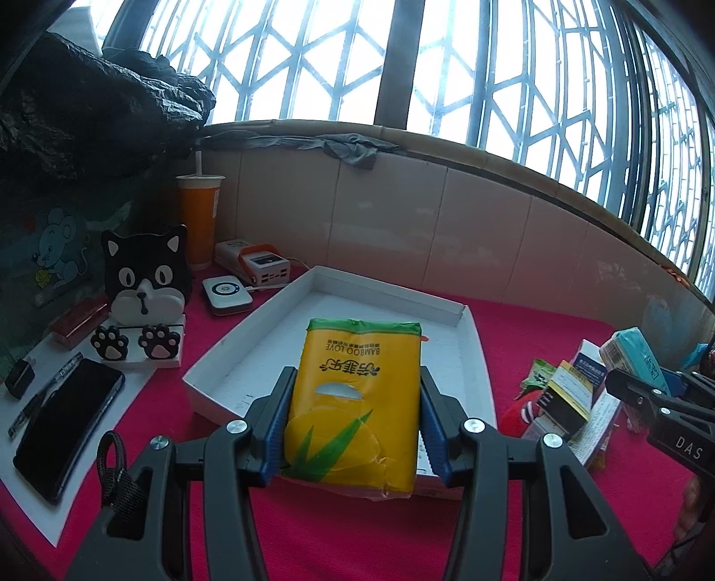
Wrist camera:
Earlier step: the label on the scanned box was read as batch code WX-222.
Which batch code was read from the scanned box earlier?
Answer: WX-222
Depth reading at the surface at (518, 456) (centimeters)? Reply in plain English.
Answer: The range from the camera to the surface at (518, 456) is 6.2 cm.
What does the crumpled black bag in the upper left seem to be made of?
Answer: Thin plastic
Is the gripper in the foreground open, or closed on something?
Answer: Closed on the yellow pack
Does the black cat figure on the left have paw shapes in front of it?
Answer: Yes, two paws
